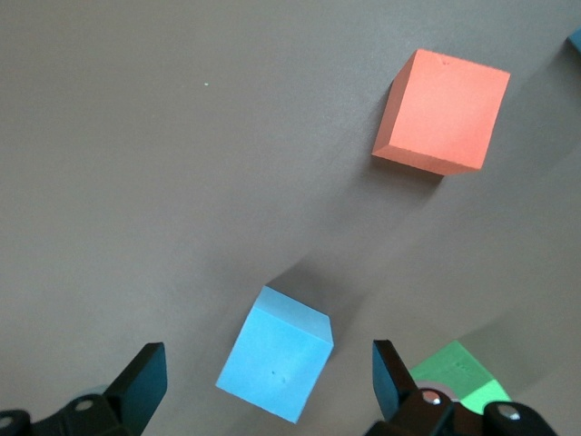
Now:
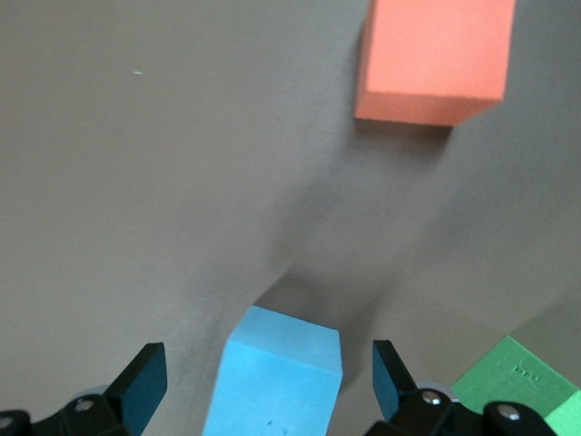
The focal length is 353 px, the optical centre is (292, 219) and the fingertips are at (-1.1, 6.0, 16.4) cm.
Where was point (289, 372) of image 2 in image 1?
[294, 337]
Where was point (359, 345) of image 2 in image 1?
[344, 329]
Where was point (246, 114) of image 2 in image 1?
[287, 135]
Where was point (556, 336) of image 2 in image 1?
[489, 346]
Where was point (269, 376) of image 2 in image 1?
[278, 338]
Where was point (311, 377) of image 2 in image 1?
[310, 343]
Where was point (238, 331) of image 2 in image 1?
[258, 301]
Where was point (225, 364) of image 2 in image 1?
[247, 323]
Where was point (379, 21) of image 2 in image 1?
[406, 97]
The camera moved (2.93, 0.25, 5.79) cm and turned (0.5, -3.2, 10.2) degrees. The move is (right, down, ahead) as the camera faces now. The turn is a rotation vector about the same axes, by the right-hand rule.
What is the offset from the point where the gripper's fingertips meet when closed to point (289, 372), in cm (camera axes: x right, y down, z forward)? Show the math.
Same point in image 1: (294, 337)
Lens distortion: small
With the camera's turn undone = (294, 337) rotated by (-0.5, 3.2, -10.2) degrees = (335, 337)
Shift in x = 335 - 289 = 46 px
Pixels from centre = 335 - 292 = 43 px
Depth = (focal length * move right - pixels from centre * move ahead) / shift = (353 * 2.93 - 43 * 5.79) / 46 = (1034.29 - 248.97) / 46 = 785.32 / 46 = 17.1 cm
Right of the camera = (x - centre x) * depth / focal length = (289 - 292) * 17.1 / 353 = -0.1 cm
Down from the camera = (y - centre y) * depth / focal length = (372 - 219) * 17.1 / 353 = 7.4 cm
Offset = (right, down, depth) - fingertips = (-0.1, 7.4, 17.1) - (-1.1, 6.0, 16.4) = (1.0, 1.4, 0.7) cm
If I closed now, would that point be between the fingertips? maybe
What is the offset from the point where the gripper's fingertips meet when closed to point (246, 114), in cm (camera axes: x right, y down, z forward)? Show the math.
Same point in image 1: (287, 135)
Lens distortion: small
With the camera's turn undone = (287, 135) rotated by (-0.5, 3.2, -10.2) degrees = (292, 139)
Shift in x = 292 - 246 = 46 px
Pixels from centre = 292 - 292 = 0 px
Depth = (focal length * move right - pixels from centre * move ahead) / shift = (353 * 2.93 - 0 * 5.79) / 46 = (1034.29 - 0) / 46 = 1034.29 / 46 = 22.5 cm
Right of the camera = (x - centre x) * depth / focal length = (246 - 292) * 22.5 / 353 = -2.9 cm
Down from the camera = (y - centre y) * depth / focal length = (114 - 219) * 22.5 / 353 = -6.7 cm
Offset = (right, down, depth) - fingertips = (-2.9, -6.7, 22.5) - (-1.1, 6.0, 16.4) = (-1.8, -12.7, 6.1) cm
If I closed now, would that point be between the fingertips? no
